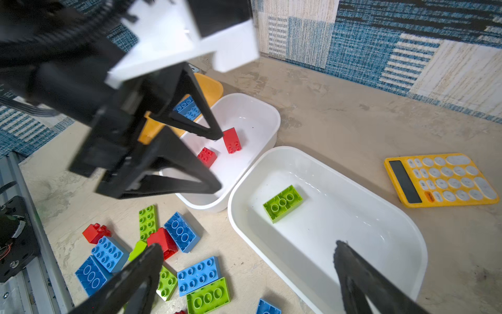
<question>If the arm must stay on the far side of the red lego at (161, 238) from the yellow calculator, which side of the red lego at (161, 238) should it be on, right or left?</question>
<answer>left</answer>
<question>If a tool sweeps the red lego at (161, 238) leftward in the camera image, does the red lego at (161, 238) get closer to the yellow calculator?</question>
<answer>no</answer>
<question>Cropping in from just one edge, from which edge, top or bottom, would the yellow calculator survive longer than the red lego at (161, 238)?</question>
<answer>bottom</answer>
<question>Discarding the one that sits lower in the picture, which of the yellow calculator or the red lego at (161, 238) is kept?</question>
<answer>the yellow calculator</answer>
